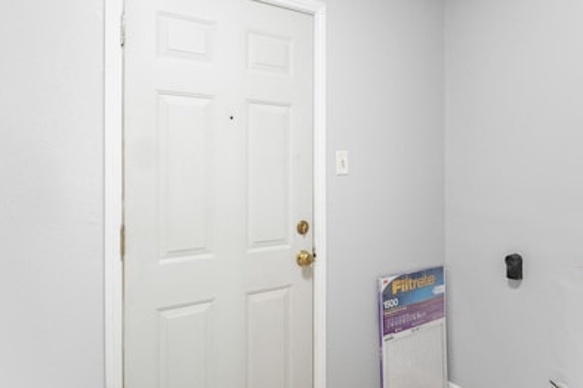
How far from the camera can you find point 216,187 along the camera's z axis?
1552mm

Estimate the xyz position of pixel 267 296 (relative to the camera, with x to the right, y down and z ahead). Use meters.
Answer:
(-0.10, 0.45, 1.70)

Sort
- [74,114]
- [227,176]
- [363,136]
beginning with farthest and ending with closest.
[363,136] → [227,176] → [74,114]

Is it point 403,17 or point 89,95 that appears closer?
point 89,95

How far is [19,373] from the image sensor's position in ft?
4.18

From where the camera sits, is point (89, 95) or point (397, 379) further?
point (397, 379)

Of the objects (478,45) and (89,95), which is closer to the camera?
(89,95)

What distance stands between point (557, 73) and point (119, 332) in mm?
2130

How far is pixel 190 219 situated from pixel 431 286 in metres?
1.42

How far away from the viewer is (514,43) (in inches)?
71.6

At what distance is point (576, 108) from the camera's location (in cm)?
160

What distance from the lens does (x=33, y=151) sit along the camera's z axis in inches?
49.4

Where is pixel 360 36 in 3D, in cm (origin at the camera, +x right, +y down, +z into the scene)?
(36, -81, 186)

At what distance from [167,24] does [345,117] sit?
0.89 metres

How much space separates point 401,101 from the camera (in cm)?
202

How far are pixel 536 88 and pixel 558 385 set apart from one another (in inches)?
54.8

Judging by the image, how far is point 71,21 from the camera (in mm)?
1277

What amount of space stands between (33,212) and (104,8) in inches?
28.6

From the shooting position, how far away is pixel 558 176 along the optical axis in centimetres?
168

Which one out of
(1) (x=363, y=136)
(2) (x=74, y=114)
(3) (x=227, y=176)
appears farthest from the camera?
(1) (x=363, y=136)

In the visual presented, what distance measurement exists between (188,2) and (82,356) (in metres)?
1.33

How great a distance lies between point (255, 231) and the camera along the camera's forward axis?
1.66 metres

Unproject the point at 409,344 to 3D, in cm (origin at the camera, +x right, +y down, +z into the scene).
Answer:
(64, 80, 206)
